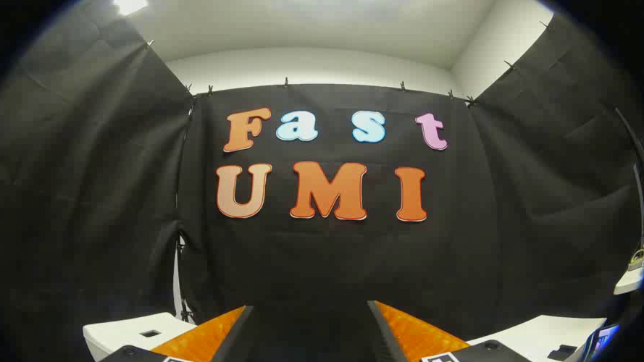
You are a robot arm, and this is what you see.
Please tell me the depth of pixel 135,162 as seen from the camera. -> Looks like 95.8 cm.
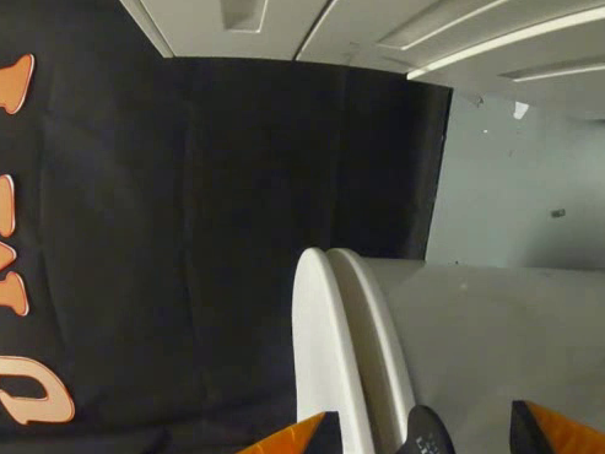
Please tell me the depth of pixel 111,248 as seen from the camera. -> Looks like 83.2 cm.
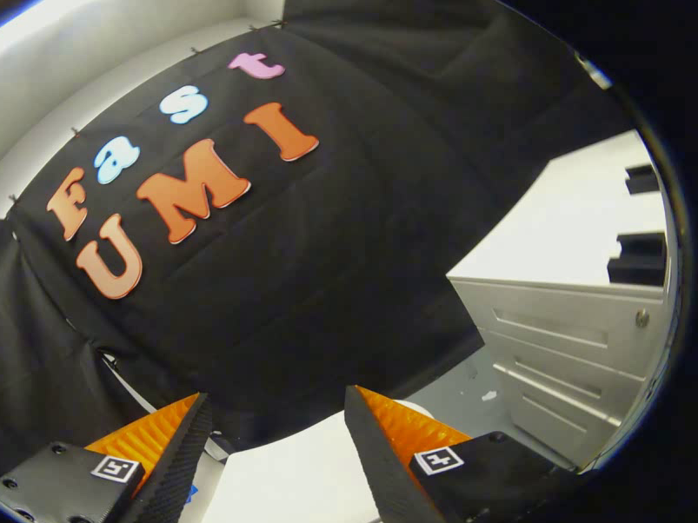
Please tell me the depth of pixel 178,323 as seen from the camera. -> Looks like 98.0 cm.
